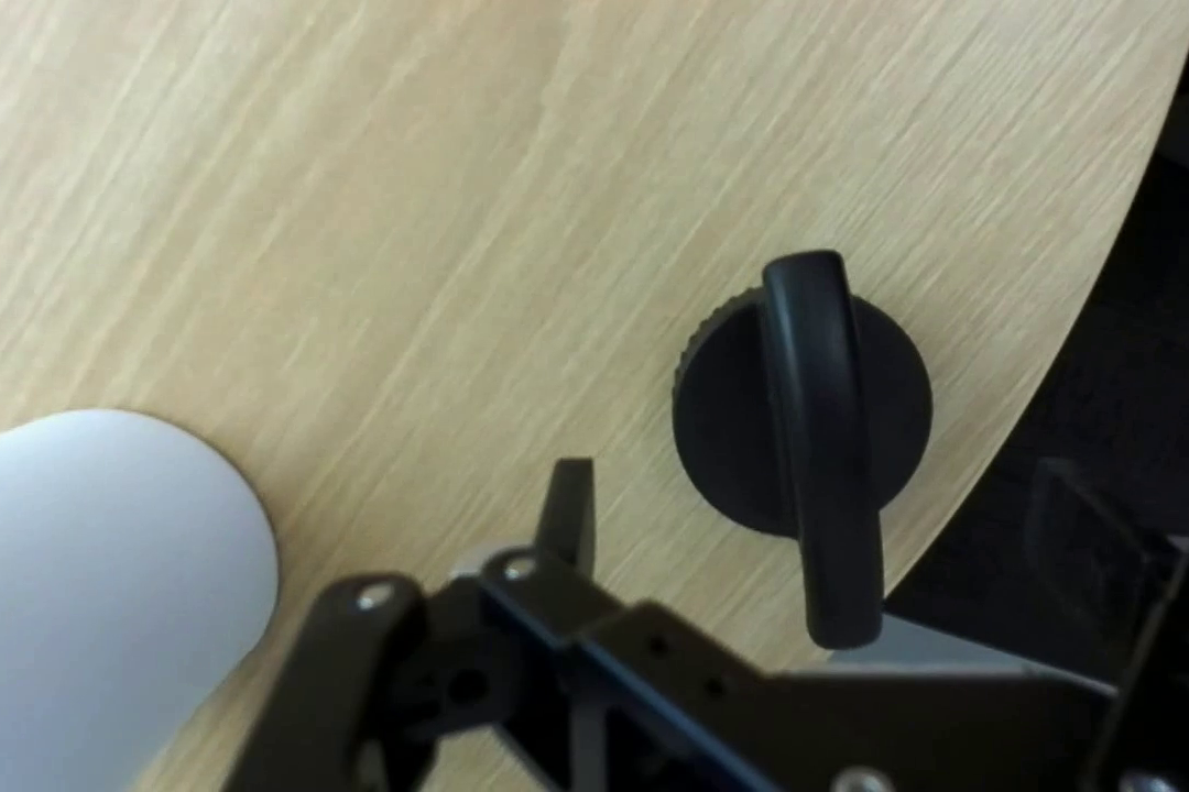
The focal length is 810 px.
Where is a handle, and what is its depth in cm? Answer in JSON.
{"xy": [809, 320], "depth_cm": 16.3}
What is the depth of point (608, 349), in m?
0.226
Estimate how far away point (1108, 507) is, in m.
0.134
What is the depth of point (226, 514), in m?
0.220
